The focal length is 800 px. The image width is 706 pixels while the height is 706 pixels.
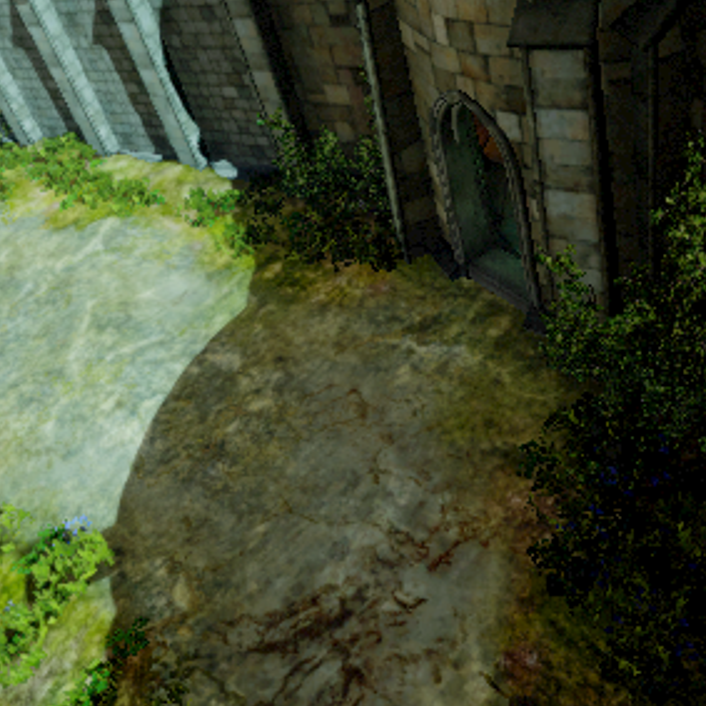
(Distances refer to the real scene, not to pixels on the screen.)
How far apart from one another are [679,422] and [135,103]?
50.7ft

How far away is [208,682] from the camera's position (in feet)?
35.0

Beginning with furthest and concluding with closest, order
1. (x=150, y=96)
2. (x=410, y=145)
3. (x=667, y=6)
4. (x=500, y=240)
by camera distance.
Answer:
(x=150, y=96), (x=500, y=240), (x=410, y=145), (x=667, y=6)

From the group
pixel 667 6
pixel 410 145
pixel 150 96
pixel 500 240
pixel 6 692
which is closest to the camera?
pixel 667 6

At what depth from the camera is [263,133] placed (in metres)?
18.1

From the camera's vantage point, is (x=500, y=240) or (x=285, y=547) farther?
(x=500, y=240)

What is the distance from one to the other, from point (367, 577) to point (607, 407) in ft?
13.3

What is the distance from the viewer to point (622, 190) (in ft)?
35.0

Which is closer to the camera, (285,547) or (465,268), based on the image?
(285,547)

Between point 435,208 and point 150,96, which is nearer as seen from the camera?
point 435,208

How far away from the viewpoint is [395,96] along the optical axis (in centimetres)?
1297

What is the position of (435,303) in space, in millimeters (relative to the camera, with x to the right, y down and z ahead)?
(1480, -980, 14522)

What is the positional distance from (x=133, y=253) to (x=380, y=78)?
7929 mm

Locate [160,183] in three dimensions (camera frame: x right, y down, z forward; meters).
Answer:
(-4.84, -4.33, 19.53)

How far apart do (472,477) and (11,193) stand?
16179 millimetres

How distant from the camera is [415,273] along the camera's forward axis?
15.2 m

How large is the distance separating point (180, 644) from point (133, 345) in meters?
6.35

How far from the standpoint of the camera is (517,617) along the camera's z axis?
10.3m

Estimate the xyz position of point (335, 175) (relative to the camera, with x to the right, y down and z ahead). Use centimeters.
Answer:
(-39, -396, 1719)

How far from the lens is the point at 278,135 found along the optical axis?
55.2 ft

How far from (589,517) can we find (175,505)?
6264 mm

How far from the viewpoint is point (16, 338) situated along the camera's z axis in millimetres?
16769

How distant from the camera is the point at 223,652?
11.0 meters
